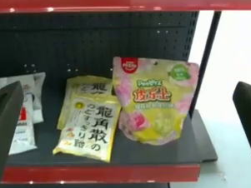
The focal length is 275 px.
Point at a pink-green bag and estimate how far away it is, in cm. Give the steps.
Pixel: (155, 100)
Opposite edges: (118, 100), (191, 103)
Span in pixels = sqrt((191 - 118)**2 + (103 - 100)**2) = 73 px
Real span ~ 15.0 cm
Distance = focal length * real span / span in pixels = 275 * 15.0 / 73 = 56.5 cm
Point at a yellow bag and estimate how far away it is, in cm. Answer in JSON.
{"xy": [88, 117], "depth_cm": 67.0}
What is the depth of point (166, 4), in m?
0.32
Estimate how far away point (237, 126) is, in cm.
129.6
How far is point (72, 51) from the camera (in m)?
0.75
